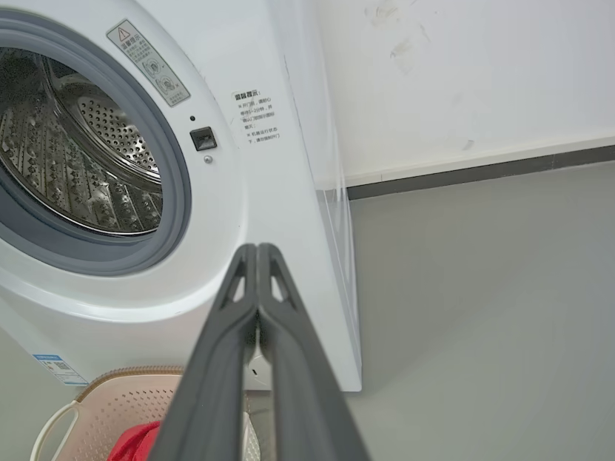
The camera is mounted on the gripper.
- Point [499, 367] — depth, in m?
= 0.619
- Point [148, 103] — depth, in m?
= 0.338
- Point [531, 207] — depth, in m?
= 0.900
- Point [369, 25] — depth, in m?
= 0.814
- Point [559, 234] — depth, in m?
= 0.817
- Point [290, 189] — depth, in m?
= 0.364
